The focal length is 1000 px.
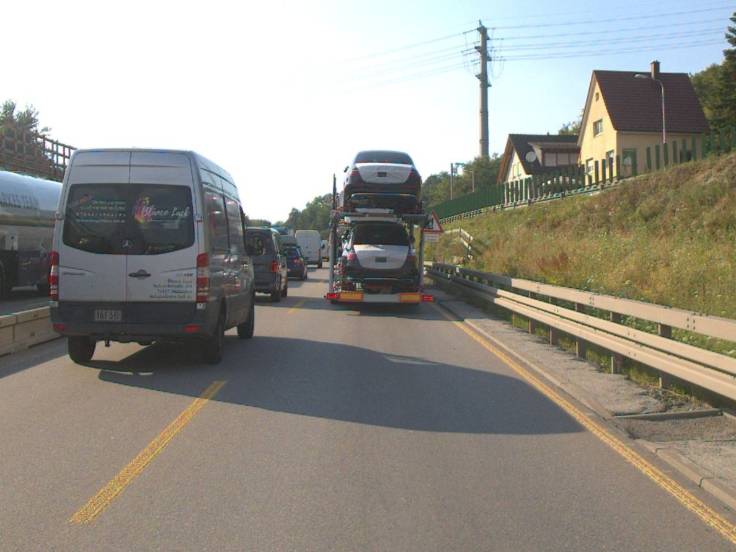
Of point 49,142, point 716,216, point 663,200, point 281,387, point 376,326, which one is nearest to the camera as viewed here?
point 281,387

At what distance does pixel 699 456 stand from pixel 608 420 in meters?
1.82

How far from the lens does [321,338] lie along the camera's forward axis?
56.0 ft

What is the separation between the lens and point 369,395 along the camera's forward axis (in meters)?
10.5

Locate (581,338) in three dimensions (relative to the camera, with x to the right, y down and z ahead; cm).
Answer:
(308, 87, 1445)

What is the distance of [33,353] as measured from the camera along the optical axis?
1414cm

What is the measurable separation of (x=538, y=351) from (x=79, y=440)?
808 cm

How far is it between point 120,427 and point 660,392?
5.48m

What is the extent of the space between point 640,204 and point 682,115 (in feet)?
137

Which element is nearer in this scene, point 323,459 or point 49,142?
point 323,459

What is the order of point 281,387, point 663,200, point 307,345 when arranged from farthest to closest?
point 663,200 → point 307,345 → point 281,387

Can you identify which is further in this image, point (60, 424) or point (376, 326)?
point (376, 326)

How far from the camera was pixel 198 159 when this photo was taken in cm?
1217

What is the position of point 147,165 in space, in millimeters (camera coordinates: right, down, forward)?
(-2557, -1227, 11648)

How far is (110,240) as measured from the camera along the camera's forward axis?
11537 mm

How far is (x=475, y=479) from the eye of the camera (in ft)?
22.4

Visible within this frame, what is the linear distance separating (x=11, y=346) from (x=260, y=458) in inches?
302

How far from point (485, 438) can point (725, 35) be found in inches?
2852

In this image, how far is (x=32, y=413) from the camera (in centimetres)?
920

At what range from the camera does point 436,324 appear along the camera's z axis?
20.2m

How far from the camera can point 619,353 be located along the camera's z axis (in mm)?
12364

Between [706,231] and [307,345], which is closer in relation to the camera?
[307,345]

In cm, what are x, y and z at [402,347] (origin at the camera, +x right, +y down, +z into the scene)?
(54, 105, 1571)
